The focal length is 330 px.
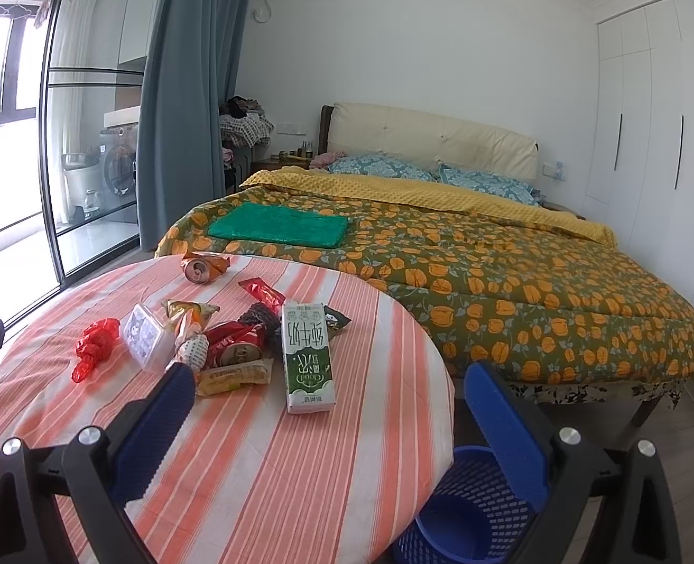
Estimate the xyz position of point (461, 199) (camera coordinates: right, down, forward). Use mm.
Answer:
(499, -357, 1321)

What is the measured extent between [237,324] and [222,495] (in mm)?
209

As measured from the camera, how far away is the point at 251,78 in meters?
2.333

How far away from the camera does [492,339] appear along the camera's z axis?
625 mm

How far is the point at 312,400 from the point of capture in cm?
30.7

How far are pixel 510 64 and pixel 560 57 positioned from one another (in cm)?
52.0

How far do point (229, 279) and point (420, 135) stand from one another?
207.3cm

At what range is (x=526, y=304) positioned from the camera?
66.1cm

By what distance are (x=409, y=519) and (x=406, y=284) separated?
1.653 ft

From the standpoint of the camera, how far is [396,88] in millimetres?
2201

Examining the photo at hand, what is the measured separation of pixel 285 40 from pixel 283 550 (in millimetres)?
3013

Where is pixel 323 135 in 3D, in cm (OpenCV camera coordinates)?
(-17.2, -115.4, 236.7)

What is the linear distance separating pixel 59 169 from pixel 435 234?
3.129 meters

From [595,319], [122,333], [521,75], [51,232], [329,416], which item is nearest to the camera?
[329,416]

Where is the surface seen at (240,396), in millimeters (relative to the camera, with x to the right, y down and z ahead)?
(-120, 130, 339)

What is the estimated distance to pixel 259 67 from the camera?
7.481ft

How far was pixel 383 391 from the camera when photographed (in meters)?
0.377

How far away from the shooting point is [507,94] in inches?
80.42

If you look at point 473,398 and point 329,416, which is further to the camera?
point 329,416

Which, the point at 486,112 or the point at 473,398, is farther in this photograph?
the point at 486,112

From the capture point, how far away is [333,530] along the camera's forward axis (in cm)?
21.1

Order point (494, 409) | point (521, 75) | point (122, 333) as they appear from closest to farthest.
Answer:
point (494, 409) → point (122, 333) → point (521, 75)

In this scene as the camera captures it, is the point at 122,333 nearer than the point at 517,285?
Yes
